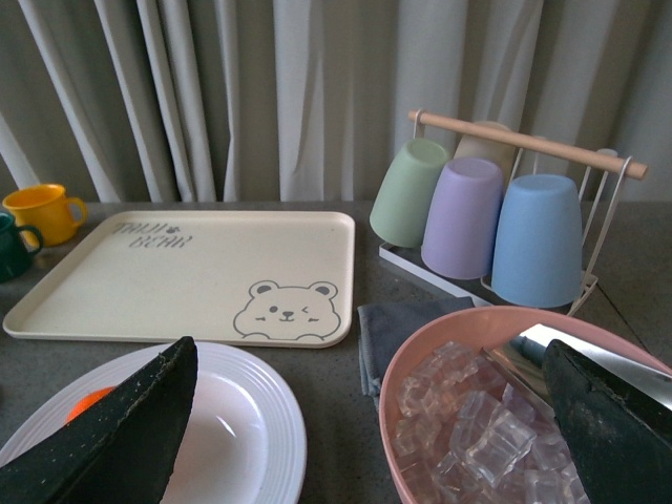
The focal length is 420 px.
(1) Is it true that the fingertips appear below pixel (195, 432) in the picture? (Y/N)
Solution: N
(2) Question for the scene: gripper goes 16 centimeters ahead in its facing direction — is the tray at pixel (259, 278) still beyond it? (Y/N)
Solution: Y
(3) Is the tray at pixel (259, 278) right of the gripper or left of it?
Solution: left
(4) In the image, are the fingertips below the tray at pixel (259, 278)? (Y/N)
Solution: Y
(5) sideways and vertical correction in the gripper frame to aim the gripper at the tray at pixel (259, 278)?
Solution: 10.3 centimeters to the left, 21.2 centimeters down
